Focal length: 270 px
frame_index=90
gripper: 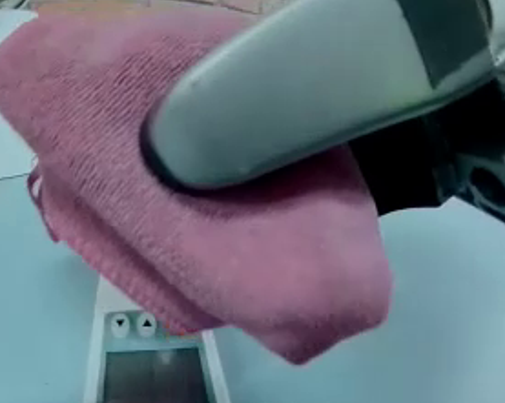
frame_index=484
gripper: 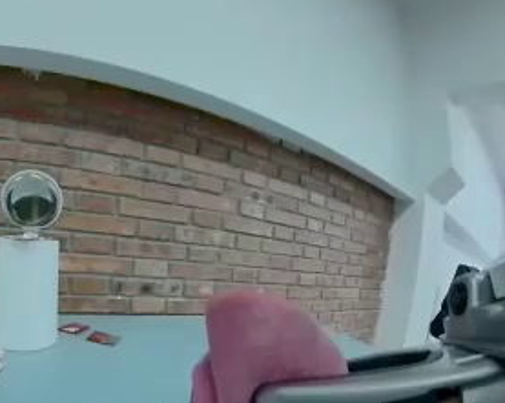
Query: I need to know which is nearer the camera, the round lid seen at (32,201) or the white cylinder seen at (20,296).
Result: The white cylinder.
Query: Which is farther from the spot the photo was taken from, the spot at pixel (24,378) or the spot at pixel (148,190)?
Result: The spot at pixel (148,190).
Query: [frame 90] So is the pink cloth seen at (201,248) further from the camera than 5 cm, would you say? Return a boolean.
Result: True
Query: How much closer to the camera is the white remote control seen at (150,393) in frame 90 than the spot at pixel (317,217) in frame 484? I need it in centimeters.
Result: 117.5 cm.
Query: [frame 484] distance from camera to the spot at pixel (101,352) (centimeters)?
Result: 40.9 cm.
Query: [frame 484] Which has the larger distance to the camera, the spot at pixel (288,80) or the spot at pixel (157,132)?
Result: The spot at pixel (288,80).
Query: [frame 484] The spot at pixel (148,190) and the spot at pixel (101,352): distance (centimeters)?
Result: 48.9 cm.
